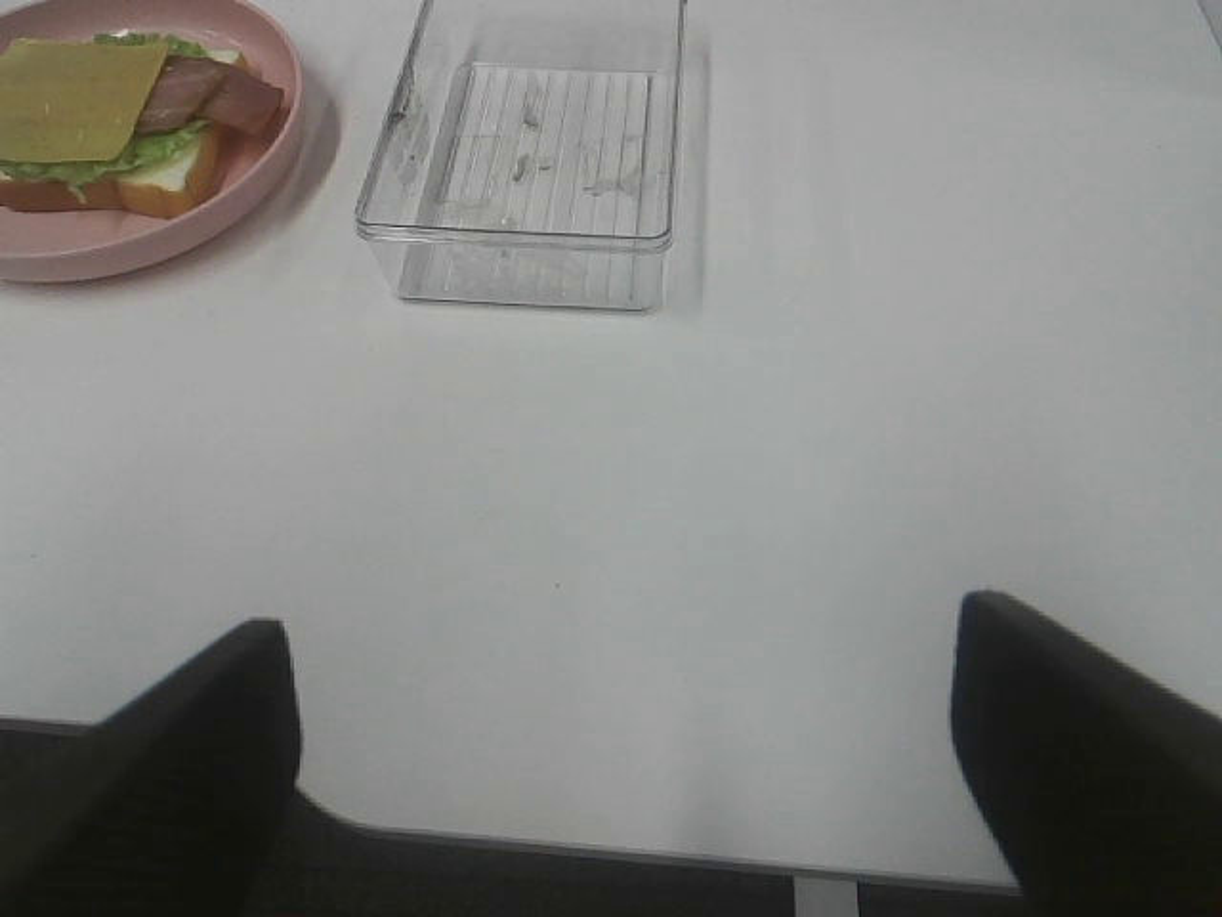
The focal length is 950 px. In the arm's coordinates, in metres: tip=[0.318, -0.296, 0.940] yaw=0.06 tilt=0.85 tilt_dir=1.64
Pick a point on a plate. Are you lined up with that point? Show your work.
Plate: pixel (83, 243)
Where the gripper would land if lowered straight down: (603, 830)
Offset right in the image ≈ -0.238 m
Offset up in the image ≈ 0.253 m
Image right, in the arm's axes = (cos(yaw), sin(yaw)) = (cos(0.06), sin(0.06)) = (0.998, 0.060)
Image up, in the arm's axes = (-sin(yaw), cos(yaw)) = (-0.060, 0.998)
Move = offset right · image right + offset up · image up = -0.238 · (0.998, 0.060) + 0.253 · (-0.060, 0.998) = (-0.253, 0.238) m
New position = tip + move = (0.318, -0.296) + (-0.253, 0.238) = (0.065, -0.058) m
Distance to move = √((-0.253)² + 0.238²) = 0.347 m
Lined up (within 0.02 m)? 0.347 ≥ 0.02, so no
